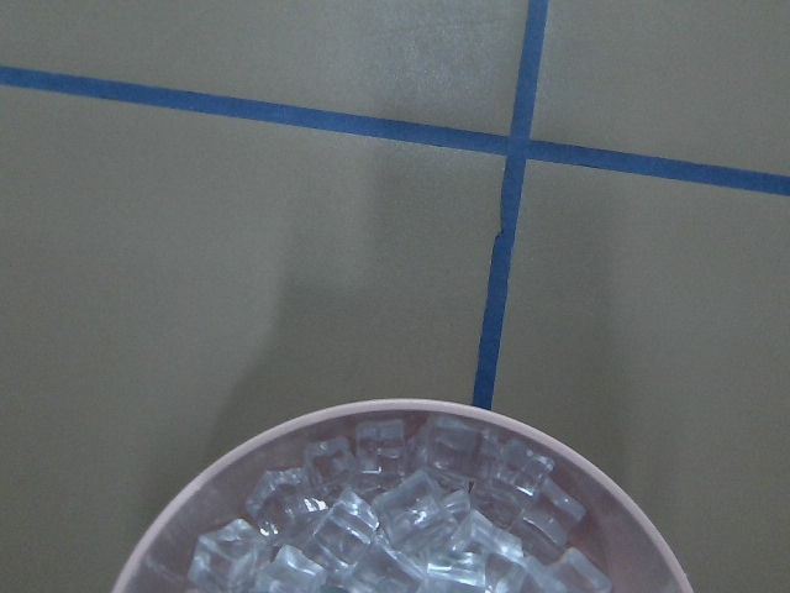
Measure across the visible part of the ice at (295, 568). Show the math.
Real size ≈ 2.4 cm
Edge pixels: (263, 568), (322, 568)
Size in the image = 322 - 263 = 59 px
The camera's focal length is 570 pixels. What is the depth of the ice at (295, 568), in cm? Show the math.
Depth = focal length · real size / size in the image = 570 · 2.4 / 59 = 23.2 cm
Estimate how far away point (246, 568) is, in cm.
22.8
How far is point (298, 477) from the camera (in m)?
0.237
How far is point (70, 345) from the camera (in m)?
0.284
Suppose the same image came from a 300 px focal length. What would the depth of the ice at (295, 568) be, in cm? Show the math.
Depth = focal length · real size / size in the image = 300 · 2.4 / 59 = 12.2 cm
